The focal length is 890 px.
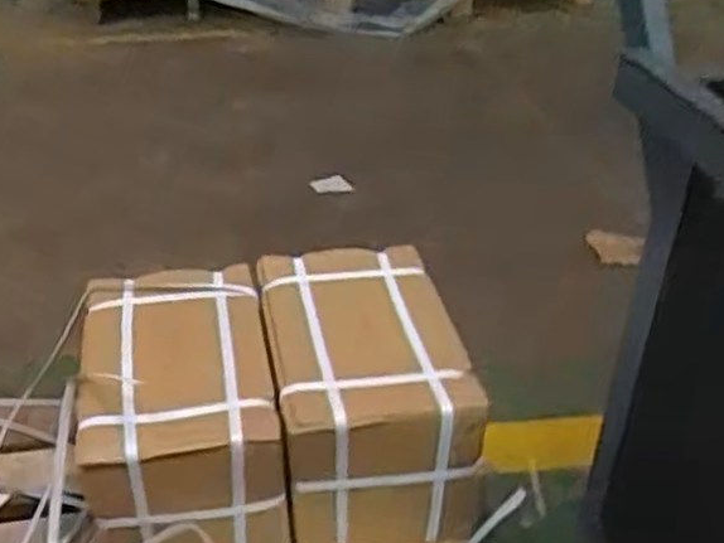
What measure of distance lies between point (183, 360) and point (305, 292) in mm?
172

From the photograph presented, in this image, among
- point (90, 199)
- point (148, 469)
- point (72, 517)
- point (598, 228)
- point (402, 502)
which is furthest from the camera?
point (90, 199)

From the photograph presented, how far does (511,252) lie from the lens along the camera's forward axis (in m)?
2.042

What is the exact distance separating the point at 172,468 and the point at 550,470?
0.611 m

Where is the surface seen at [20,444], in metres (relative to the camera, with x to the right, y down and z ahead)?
(-0.446, 0.227, 1.111)

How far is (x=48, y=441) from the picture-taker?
1105 millimetres

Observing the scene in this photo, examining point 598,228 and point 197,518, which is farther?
point 598,228

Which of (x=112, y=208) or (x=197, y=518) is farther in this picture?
(x=112, y=208)

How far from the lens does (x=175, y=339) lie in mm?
1054

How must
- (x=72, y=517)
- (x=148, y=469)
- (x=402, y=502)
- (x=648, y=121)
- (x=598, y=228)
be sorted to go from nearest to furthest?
(x=648, y=121), (x=148, y=469), (x=72, y=517), (x=402, y=502), (x=598, y=228)

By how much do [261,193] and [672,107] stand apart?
4.507ft

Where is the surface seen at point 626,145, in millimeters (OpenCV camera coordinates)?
(529, -256, 1896)

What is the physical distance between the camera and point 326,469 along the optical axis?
919 mm

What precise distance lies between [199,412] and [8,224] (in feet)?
3.834

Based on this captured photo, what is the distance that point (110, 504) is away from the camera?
2.926 feet

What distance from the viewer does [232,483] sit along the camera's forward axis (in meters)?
0.902

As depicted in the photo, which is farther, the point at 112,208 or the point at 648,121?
the point at 112,208

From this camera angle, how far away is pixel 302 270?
1105 millimetres

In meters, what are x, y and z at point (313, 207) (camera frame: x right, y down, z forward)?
(-0.114, -0.147, 2.036)

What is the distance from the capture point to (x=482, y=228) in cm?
203.9

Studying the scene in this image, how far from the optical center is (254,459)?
2.914 ft

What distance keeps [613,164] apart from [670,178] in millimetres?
1134

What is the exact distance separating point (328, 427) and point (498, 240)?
3.992ft
